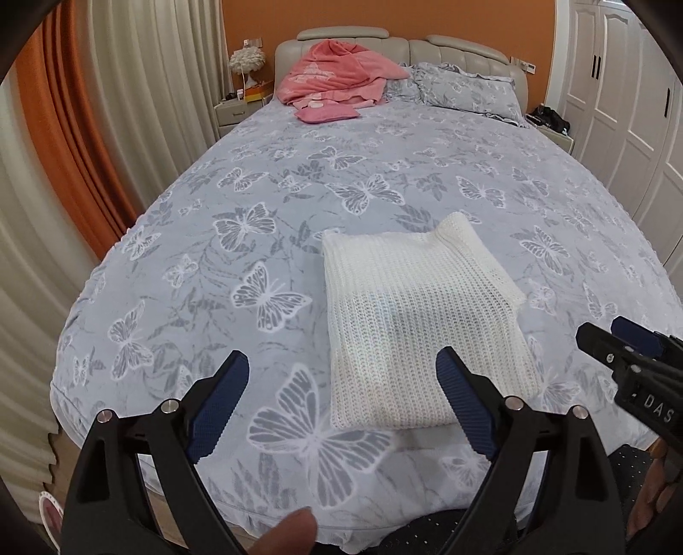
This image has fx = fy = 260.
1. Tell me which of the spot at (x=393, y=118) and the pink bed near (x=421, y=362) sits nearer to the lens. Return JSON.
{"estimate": null}
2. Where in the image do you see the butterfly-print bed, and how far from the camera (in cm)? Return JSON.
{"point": [300, 179], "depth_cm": 58.7}
